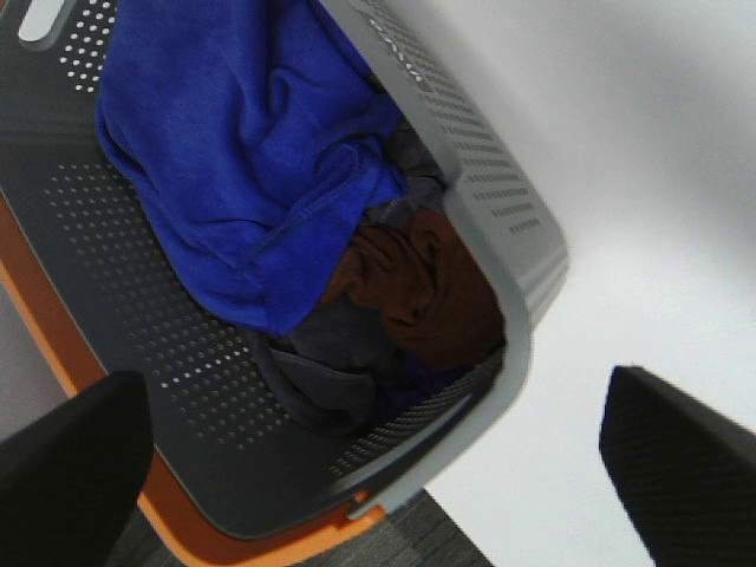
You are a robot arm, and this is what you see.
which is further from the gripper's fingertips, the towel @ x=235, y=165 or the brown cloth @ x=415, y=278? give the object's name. The towel
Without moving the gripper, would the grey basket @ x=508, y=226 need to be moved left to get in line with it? Yes
